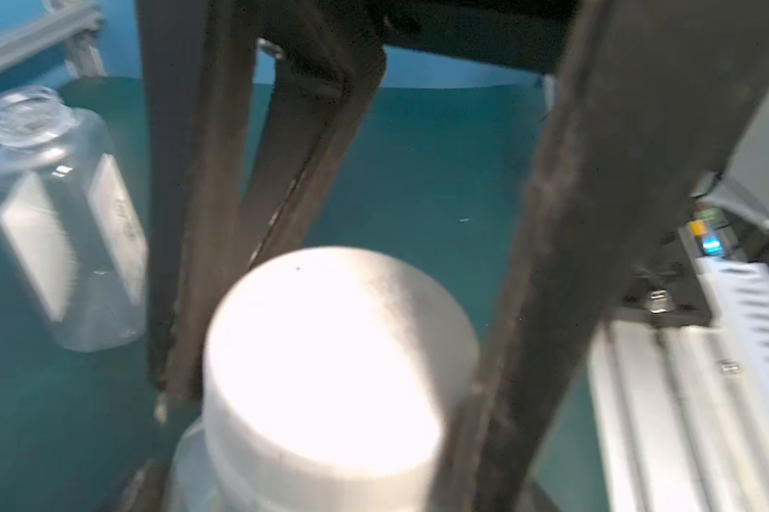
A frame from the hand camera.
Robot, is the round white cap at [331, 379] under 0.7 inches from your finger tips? No.
